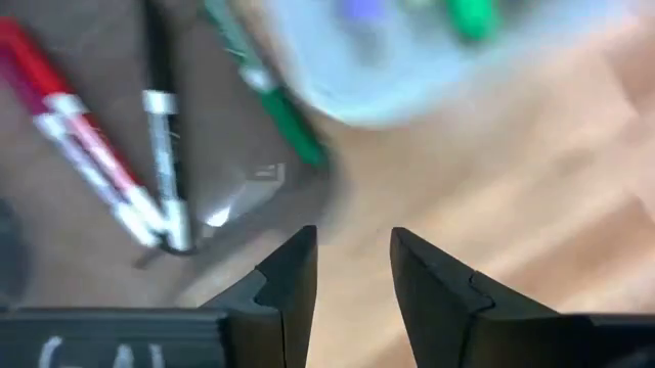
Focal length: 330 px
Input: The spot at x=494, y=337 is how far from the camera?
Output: 5.3 centimetres.
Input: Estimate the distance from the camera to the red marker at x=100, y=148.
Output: 18.6 centimetres.
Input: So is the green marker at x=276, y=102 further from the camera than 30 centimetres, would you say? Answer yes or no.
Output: No.
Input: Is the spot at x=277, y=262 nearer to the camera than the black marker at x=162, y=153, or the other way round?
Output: The spot at x=277, y=262.
